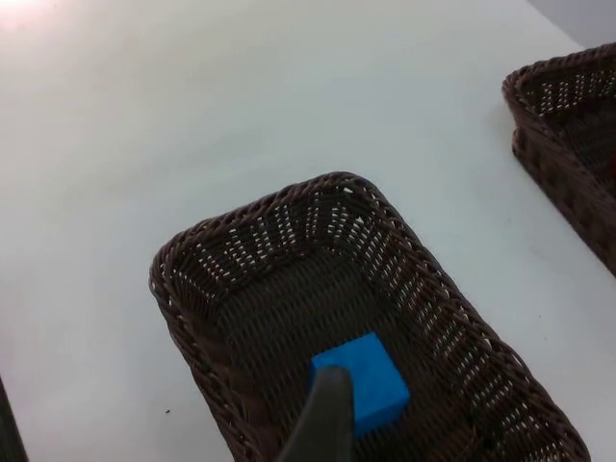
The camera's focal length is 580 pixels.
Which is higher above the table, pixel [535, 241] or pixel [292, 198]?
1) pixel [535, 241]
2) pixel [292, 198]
2
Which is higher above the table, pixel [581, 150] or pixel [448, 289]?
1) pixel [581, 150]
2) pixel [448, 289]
2
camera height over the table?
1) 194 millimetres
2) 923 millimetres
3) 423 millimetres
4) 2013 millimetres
3
